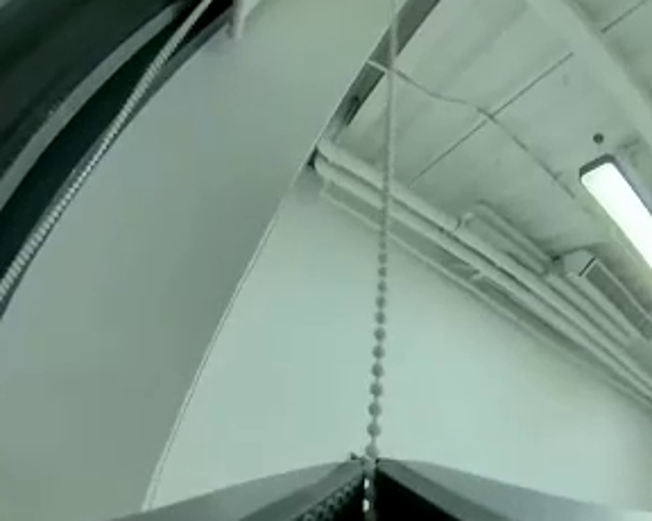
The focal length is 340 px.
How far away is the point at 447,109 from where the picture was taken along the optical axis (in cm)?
156.7

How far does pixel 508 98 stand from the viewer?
4.501 ft

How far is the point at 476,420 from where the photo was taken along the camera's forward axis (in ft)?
6.670

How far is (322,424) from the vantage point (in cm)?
175.6

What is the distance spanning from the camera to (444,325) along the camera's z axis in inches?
85.37

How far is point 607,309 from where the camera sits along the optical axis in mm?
2004

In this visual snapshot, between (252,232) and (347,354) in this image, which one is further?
(347,354)

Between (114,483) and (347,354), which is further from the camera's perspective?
(347,354)

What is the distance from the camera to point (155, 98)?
436mm

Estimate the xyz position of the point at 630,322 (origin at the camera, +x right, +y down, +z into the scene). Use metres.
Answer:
(2.345, 0.440, 2.007)

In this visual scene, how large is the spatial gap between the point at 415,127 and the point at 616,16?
1.068 m

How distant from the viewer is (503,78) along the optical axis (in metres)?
1.302

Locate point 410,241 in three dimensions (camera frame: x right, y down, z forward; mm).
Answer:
(543, -129, 2151)

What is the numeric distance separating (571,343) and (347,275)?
2.103 metres

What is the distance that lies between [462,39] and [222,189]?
1.351 meters

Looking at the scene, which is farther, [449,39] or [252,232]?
[449,39]

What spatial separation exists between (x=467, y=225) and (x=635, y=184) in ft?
2.999
